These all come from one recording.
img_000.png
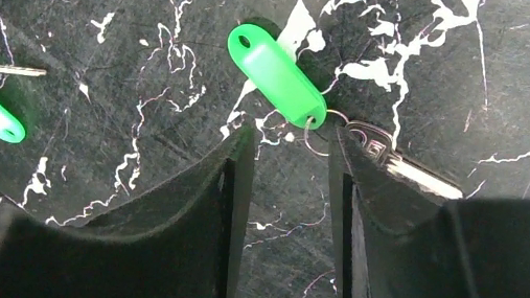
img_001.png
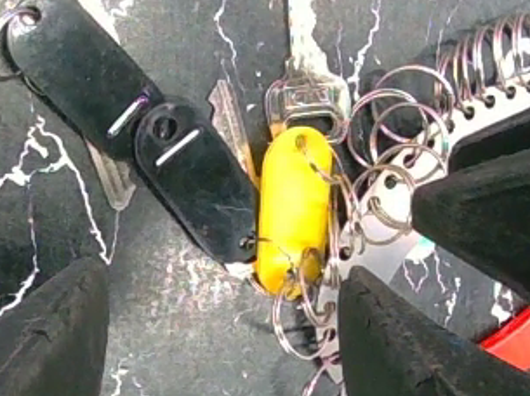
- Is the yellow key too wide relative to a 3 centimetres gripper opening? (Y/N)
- N.
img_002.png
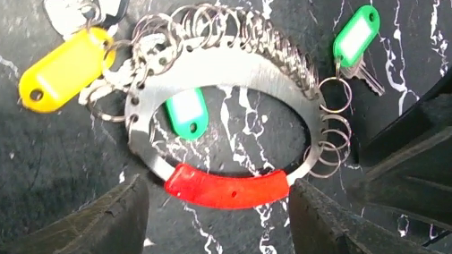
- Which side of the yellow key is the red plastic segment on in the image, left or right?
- Right.
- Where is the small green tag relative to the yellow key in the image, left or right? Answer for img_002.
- Right.
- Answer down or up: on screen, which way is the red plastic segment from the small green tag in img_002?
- Down.
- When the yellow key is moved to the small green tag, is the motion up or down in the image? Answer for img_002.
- Down.
